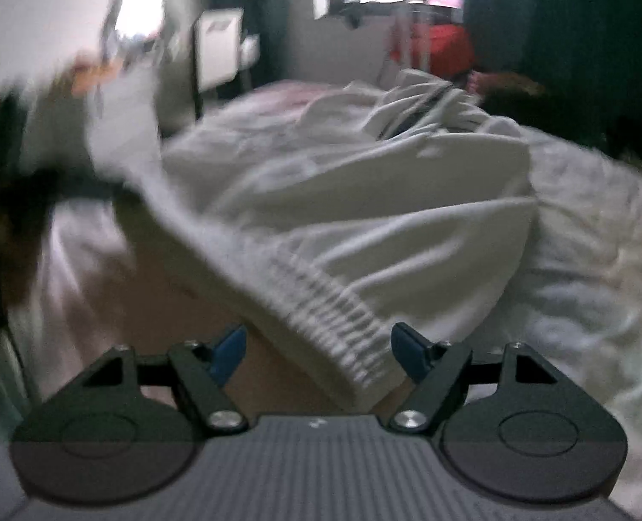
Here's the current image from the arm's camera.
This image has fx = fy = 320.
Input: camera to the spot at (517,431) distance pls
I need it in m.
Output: 0.046 meters
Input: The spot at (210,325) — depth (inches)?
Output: 9.0 inches
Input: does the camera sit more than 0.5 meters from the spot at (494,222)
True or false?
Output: false
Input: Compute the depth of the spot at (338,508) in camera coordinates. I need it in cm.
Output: 3.6 centimeters
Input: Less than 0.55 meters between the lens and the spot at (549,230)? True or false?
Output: true
